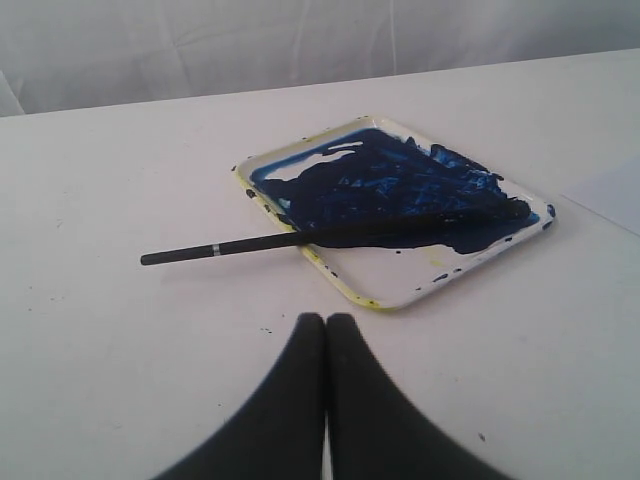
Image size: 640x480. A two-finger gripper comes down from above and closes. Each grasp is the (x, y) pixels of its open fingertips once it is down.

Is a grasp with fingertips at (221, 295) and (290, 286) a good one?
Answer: No

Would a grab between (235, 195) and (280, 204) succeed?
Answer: No

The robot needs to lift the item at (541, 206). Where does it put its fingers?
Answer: [[410, 161], [448, 144]]

